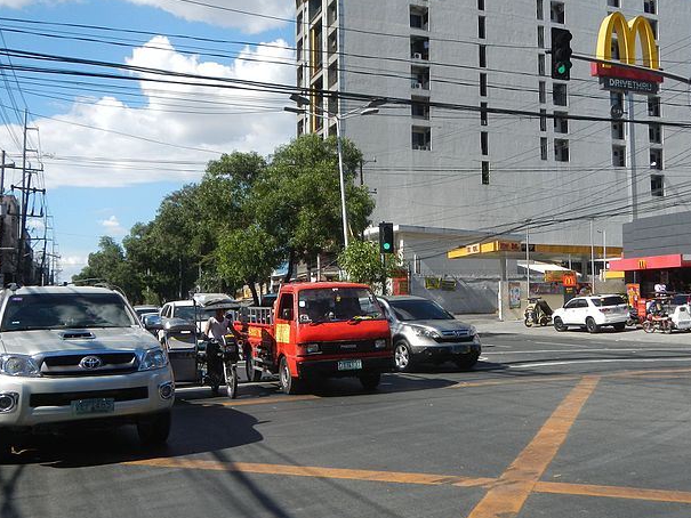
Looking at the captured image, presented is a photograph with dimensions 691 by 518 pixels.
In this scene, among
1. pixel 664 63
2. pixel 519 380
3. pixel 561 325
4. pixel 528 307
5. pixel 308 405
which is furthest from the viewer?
pixel 664 63

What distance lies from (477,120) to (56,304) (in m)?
57.4

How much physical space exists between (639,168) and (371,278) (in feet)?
153

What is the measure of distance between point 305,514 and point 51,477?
2966mm

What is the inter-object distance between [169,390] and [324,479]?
2247mm

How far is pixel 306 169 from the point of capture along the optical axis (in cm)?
4180

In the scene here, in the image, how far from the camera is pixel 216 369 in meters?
13.4

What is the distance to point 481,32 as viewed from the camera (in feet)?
209

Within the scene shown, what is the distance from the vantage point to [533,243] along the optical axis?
217ft

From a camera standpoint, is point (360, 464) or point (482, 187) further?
point (482, 187)

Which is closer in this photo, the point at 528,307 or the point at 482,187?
the point at 528,307

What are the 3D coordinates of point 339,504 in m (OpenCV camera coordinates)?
(-0.04, 1.97, 5.98)

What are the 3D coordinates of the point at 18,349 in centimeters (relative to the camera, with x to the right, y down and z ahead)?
(-335, 93, 784)

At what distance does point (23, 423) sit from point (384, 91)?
54.9 m

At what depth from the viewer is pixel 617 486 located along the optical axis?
6.23 metres

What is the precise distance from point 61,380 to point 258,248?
32.2 m

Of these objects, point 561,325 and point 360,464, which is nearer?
point 360,464

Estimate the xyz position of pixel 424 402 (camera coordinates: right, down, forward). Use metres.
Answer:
(1.26, 2.28, 11.78)

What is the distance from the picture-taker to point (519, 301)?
4782 centimetres

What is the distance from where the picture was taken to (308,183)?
39722 millimetres

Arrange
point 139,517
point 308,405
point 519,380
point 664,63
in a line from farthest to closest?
point 664,63, point 519,380, point 308,405, point 139,517

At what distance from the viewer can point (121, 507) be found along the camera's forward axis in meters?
6.15

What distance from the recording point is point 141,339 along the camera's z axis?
8585mm
